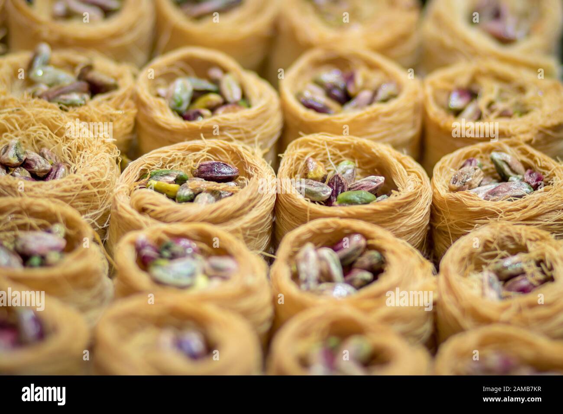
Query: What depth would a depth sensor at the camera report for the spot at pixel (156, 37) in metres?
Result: About 0.387 m
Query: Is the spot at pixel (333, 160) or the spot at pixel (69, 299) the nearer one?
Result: The spot at pixel (69, 299)
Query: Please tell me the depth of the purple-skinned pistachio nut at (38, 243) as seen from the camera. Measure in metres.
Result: About 0.257 m
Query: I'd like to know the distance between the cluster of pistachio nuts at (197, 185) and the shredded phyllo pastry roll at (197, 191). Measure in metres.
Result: About 0.002 m
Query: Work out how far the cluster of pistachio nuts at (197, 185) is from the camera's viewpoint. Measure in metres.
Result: About 0.289 m
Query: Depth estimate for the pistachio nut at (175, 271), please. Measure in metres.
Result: About 0.252 m
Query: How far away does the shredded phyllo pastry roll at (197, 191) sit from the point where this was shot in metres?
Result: About 0.289 m
